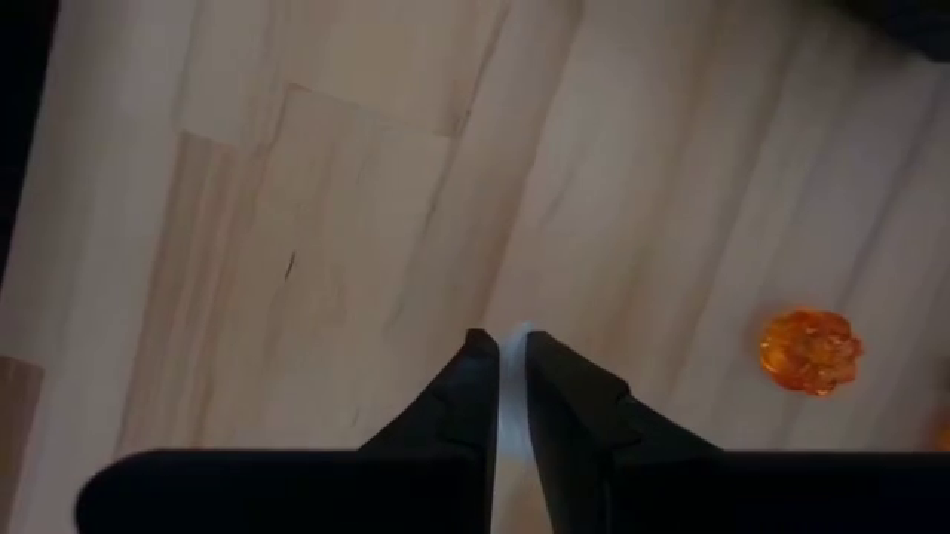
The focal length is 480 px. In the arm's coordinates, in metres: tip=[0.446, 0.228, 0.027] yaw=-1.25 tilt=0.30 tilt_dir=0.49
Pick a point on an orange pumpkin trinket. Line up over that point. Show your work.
Orange pumpkin trinket: pixel (809, 352)
Going straight down, the gripper lands at: (520, 337)
Gap right in the image ≈ 0.076 m
Gap up in the image ≈ -0.003 m
Image right, in the arm's axes = (cos(yaw), sin(yaw)) = (cos(-1.25), sin(-1.25)) = (0.315, -0.949)
Image up, in the arm's axes = (-sin(yaw), cos(yaw)) = (0.949, 0.315)
Move = gap right * image right + gap up * image up = 0.076 * (0.315, -0.949) + (-0.003) * (0.949, 0.315) = (0.021, -0.073) m
Goal = tip + move = (0.446, 0.228) + (0.021, -0.073) = (0.467, 0.155) m
Length of the move = sqrt(0.021^2 + (-0.073)^2) = 0.076 m
Lined up to begin with (within 0.02 m)? 0.076 >= 0.02, so no
